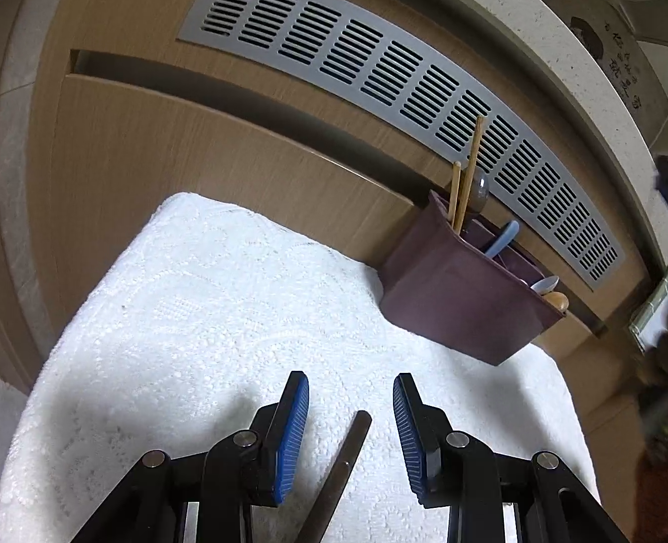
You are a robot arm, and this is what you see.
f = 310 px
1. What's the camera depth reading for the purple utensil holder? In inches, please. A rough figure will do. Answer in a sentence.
It's 10 in away.
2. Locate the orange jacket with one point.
I don't see an orange jacket.
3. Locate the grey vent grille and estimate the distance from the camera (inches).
(398, 86), 9 in
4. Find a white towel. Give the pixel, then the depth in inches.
(208, 321), 7 in
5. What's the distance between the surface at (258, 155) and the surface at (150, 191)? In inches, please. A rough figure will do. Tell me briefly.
approx 5 in
